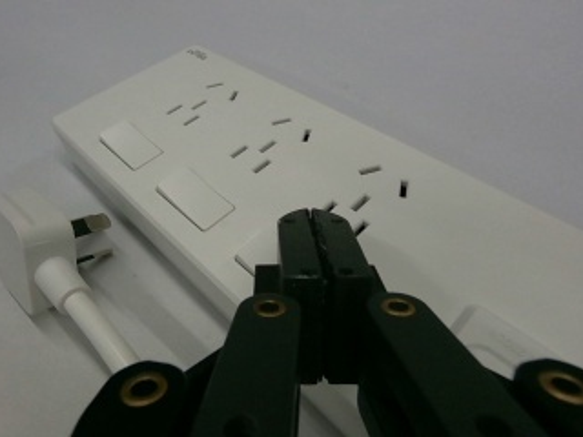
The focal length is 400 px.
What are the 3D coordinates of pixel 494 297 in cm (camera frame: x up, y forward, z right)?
(-2.1, 10.4, 5.3)

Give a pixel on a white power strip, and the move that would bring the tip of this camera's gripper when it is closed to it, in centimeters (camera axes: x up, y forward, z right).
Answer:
(274, 155), offset (3.2, 3.3, -1.1)

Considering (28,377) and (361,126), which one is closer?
(28,377)

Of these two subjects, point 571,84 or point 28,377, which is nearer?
point 28,377

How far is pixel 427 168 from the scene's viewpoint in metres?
0.136

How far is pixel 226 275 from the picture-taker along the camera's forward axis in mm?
114

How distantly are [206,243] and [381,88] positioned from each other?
0.139 meters

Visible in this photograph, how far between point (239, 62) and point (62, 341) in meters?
0.181

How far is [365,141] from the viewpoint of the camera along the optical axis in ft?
0.483

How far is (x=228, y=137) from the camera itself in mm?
155

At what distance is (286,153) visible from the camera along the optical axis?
146 millimetres

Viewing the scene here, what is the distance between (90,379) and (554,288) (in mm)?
137

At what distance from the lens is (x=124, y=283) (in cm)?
14.3

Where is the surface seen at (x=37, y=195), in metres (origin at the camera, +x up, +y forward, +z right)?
(0.008, 0.131, -0.087)

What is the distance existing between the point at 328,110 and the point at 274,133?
2.5 cm

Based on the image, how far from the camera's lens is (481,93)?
0.203 m

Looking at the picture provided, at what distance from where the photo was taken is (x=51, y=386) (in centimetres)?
12.0

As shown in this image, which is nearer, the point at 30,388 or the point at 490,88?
the point at 30,388
